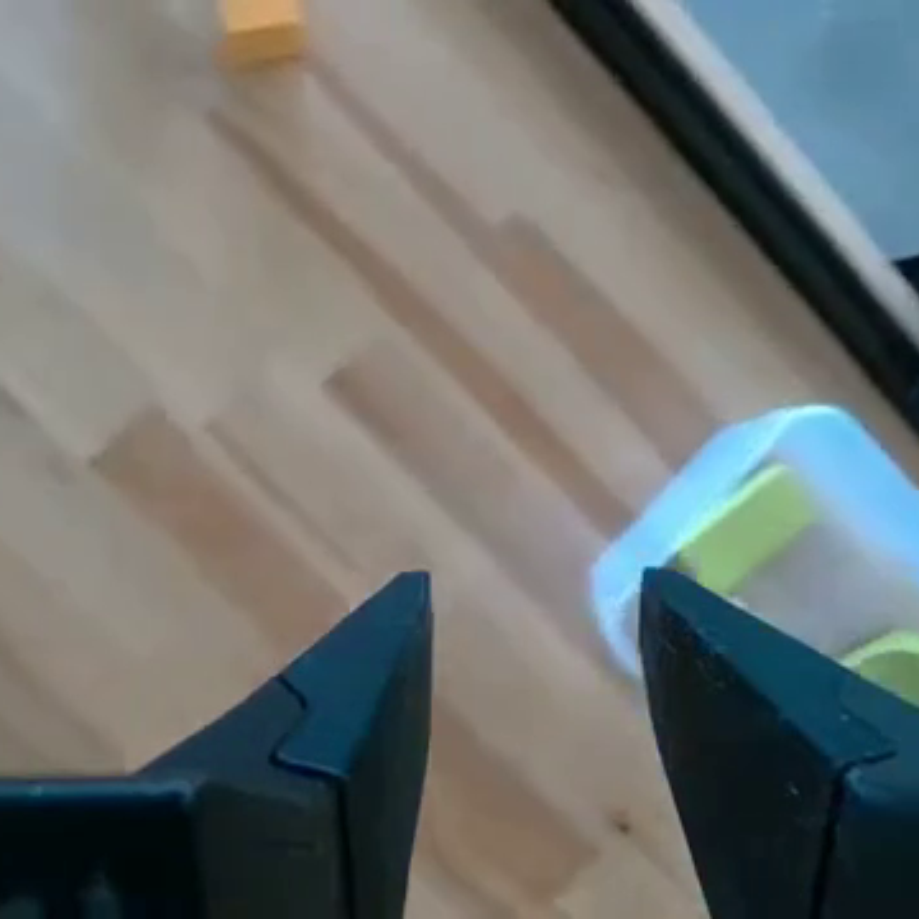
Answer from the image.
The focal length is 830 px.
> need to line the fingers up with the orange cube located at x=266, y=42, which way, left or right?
left
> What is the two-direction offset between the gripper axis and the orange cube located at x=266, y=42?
The gripper should go 89 millimeters to the left and 96 millimeters up.
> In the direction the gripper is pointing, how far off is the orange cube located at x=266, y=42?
About 262 millimeters, forward only.
